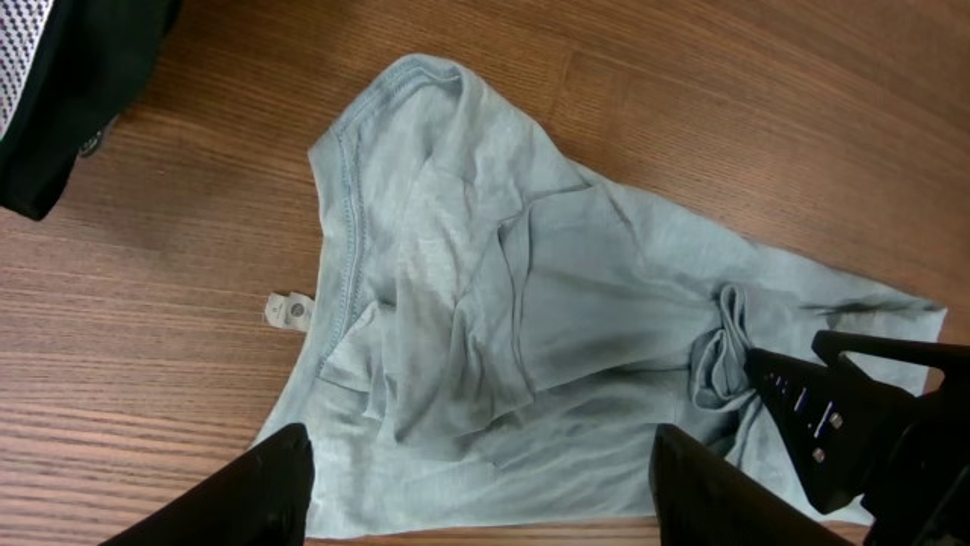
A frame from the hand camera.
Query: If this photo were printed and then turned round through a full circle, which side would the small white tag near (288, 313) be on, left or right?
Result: left
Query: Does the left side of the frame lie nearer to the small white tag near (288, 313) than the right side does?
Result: yes
